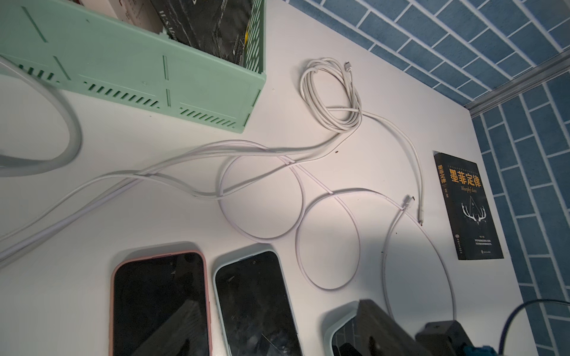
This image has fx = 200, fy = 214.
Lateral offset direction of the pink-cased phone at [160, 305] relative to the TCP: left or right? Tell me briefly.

The pink-cased phone at [160, 305]? left.

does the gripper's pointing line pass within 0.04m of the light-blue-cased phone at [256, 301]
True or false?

false

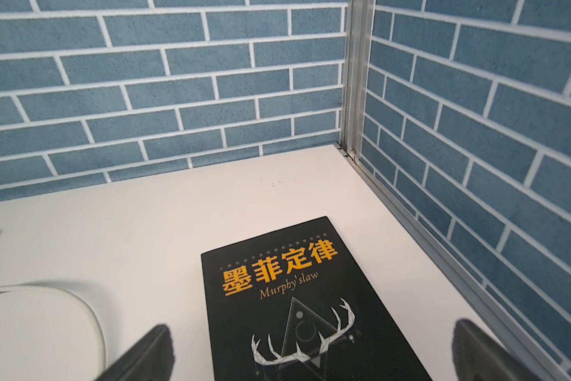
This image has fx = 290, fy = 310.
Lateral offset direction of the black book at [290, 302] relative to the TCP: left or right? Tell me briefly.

The black book at [290, 302]? left.

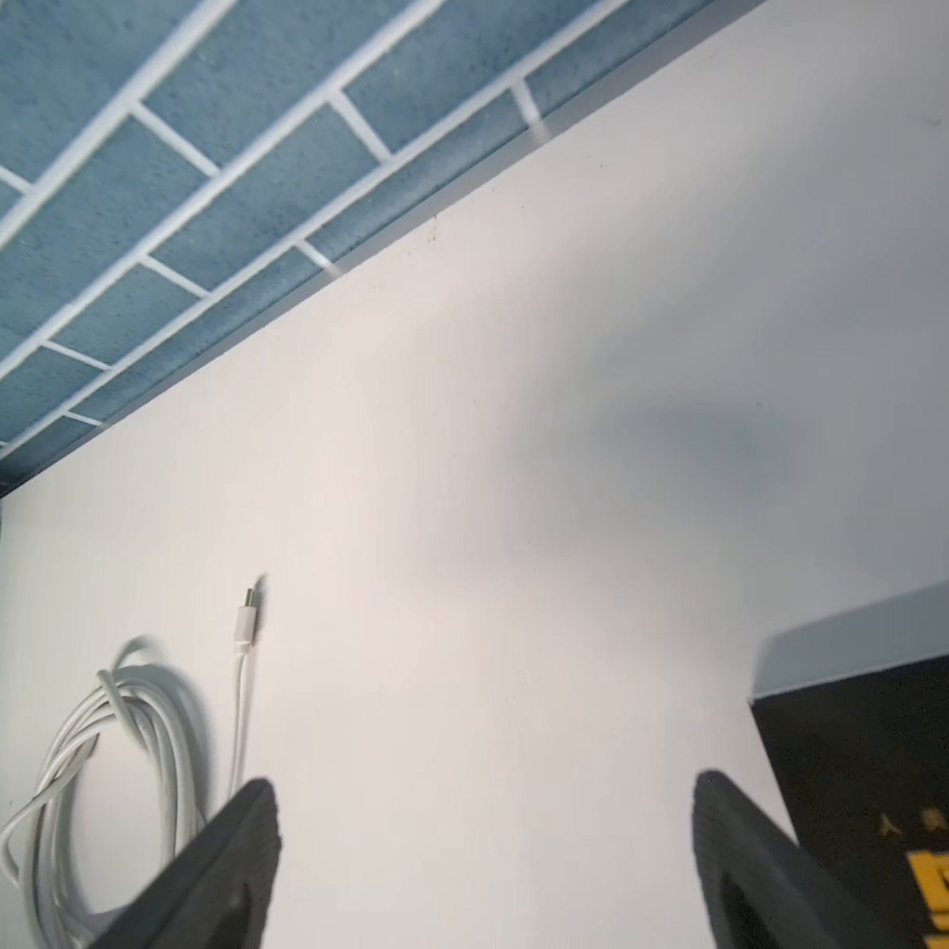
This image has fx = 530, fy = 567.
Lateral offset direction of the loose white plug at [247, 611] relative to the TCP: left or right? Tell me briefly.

The loose white plug at [247, 611]? left.

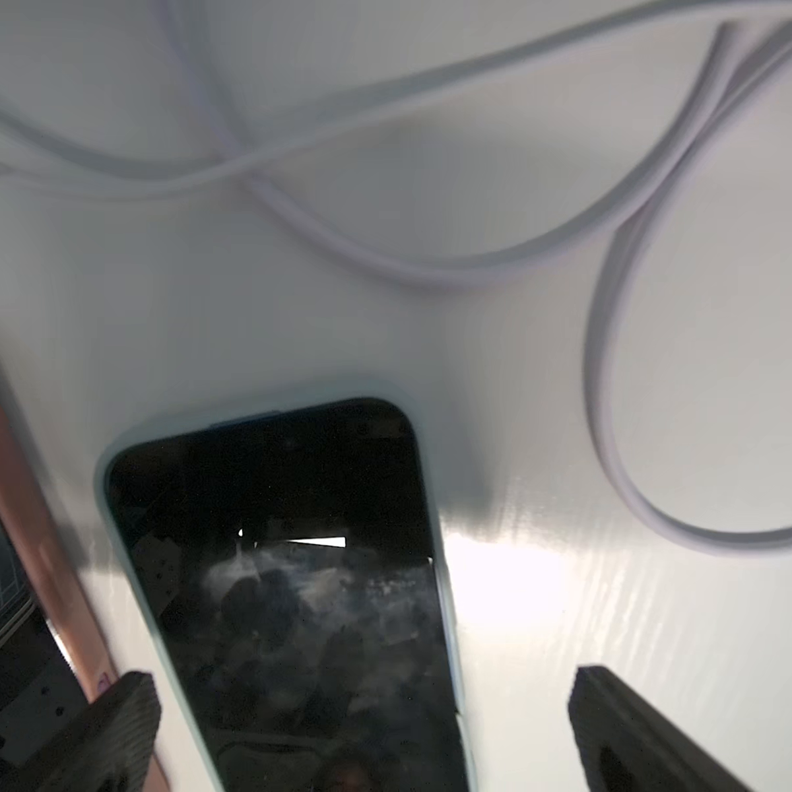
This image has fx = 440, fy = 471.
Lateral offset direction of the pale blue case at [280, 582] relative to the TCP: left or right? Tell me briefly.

The pale blue case at [280, 582]? left.

